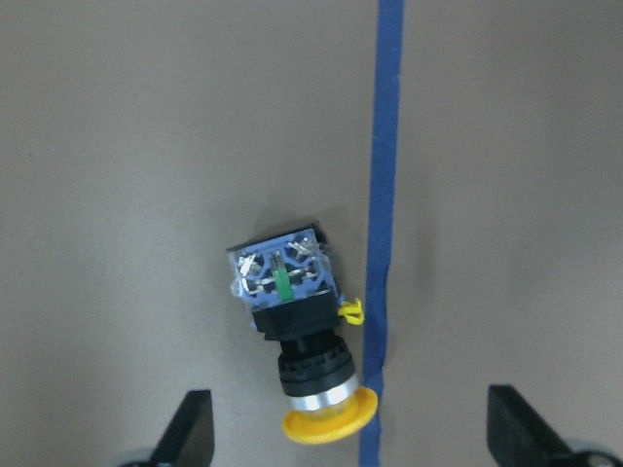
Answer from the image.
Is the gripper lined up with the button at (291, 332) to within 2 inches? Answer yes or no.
Yes
